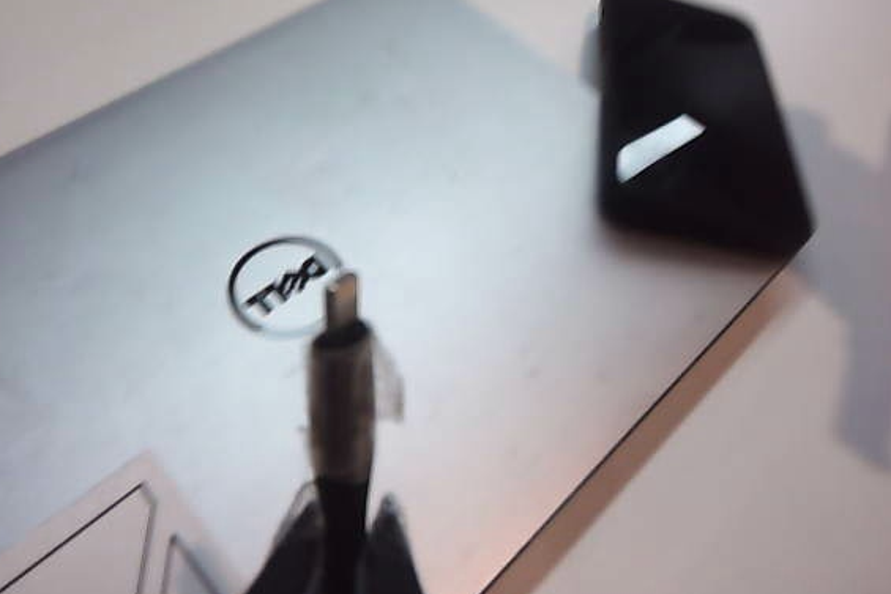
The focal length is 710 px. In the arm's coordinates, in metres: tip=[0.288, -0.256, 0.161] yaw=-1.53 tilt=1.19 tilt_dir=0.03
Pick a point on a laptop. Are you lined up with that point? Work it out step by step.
Laptop: pixel (137, 319)
Going straight down, the gripper lands: below the image
Gap right in the image ≈ -0.080 m
Gap up in the image ≈ 0.096 m
Image right, in the arm's axes = (cos(yaw), sin(yaw)) = (cos(-1.53), sin(-1.53)) = (0.041, -0.999)
Image up, in the arm's axes = (-sin(yaw), cos(yaw)) = (0.999, 0.041)
Move = gap right × image right + gap up × image up = -0.080 × (0.041, -0.999) + 0.096 × (0.999, 0.041) = (0.093, 0.084) m
Goal = tip + move = (0.288, -0.256) + (0.093, 0.084) = (0.381, -0.172) m
Distance to move = √(0.093² + 0.084²) = 0.125 m
Lined up (within 0.02 m)? 0.125 ≥ 0.02, so no
